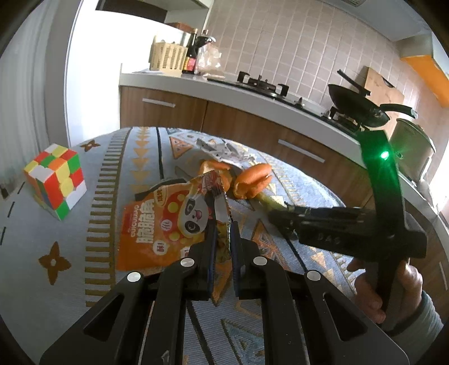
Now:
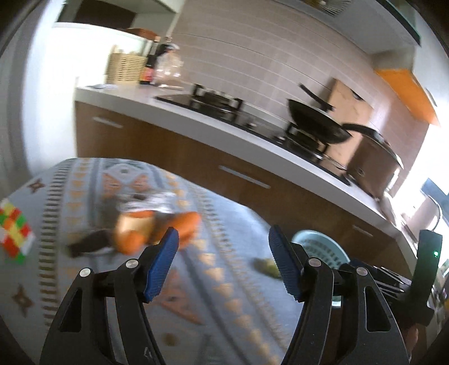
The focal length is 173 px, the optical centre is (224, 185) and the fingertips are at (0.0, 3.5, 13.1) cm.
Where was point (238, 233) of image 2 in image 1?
[309, 194]
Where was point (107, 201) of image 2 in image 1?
[176, 157]
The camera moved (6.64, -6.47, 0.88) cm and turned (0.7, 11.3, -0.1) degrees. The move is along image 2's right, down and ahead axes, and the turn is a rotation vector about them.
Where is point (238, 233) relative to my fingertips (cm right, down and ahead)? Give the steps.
In image 1: (309, 194)
Lens distortion: small
Corrected for the turn = (309, 194) rotated by (-0.7, -11.3, 0.1) degrees = (270, 196)
Shift in y = 196 - 233 = -37 px
Pixels from centre = 196 - 185 = 11 px
Depth = (focal length * move down - pixels from centre * move ahead) / shift = (173 * (-6.47) - 11 * 0.88) / (-37) = (-1119.31 - 9.68) / (-37) = -1128.99 / (-37) = 30.5 cm
Right of the camera ~ 2.6 cm
Down from the camera ~ 8.6 cm
Offset = (right, down, depth) - fingertips = (2.6, 8.6, 30.5) - (0.0, 3.5, 13.1) = (2.6, 5.1, 17.4) cm
Between the fingers? no
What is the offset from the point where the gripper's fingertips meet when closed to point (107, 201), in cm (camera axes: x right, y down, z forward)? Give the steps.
In image 1: (176, 157)
Lens distortion: too large to triangulate
Estimated depth ~ 22.8 cm
Right of the camera ~ -18.6 cm
Down from the camera ~ 2.5 cm
Offset = (right, down, depth) - fingertips = (-18.6, 2.5, 22.8) - (0.0, 3.5, 13.1) = (-18.6, -1.0, 9.7) cm
Between the fingers? no
